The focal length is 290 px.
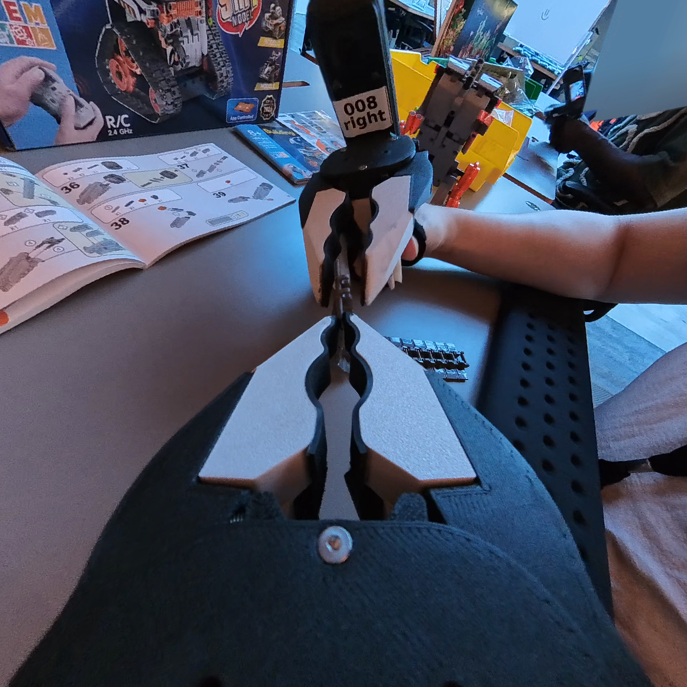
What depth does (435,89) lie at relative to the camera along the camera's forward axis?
12.04 inches

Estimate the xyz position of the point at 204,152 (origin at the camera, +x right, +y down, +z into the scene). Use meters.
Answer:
(-0.156, -0.214, 0.324)

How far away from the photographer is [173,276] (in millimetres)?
219

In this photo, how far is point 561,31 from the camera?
2.52 meters

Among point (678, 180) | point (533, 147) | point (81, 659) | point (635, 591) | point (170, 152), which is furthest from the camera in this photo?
point (533, 147)

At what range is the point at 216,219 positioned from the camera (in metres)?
0.26

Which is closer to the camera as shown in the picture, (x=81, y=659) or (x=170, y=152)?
(x=81, y=659)

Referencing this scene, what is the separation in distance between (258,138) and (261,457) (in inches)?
17.03

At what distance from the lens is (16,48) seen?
206mm

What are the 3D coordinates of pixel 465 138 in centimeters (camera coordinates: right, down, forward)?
(13.9, -23.5, 33.0)

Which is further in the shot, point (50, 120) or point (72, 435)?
point (50, 120)

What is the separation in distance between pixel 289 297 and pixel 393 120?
0.515ft

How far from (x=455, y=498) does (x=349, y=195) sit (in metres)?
0.22

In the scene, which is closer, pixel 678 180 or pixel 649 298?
pixel 649 298

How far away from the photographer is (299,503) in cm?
16.0

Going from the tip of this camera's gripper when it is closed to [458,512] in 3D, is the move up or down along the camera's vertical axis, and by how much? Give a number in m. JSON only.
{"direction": "down", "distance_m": 0.048}

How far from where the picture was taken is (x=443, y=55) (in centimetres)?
90.1

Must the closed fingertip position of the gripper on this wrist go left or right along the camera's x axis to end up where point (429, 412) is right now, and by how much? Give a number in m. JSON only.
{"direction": "right", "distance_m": 0.025}

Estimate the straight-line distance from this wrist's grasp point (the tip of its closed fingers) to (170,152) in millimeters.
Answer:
301

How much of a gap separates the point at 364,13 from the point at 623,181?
3.135ft

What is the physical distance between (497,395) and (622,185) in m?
0.92

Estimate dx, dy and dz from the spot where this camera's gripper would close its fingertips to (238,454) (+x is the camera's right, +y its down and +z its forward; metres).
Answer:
(-0.025, 0.041, -0.083)

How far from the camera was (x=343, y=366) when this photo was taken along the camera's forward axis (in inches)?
7.91

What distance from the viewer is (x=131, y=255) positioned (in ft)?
0.67

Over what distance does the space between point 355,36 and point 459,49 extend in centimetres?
113.8

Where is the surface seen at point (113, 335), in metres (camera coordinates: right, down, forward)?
(-0.143, -0.005, 0.180)

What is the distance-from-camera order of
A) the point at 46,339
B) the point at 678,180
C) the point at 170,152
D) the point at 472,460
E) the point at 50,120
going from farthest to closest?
the point at 678,180 > the point at 170,152 > the point at 50,120 > the point at 46,339 > the point at 472,460
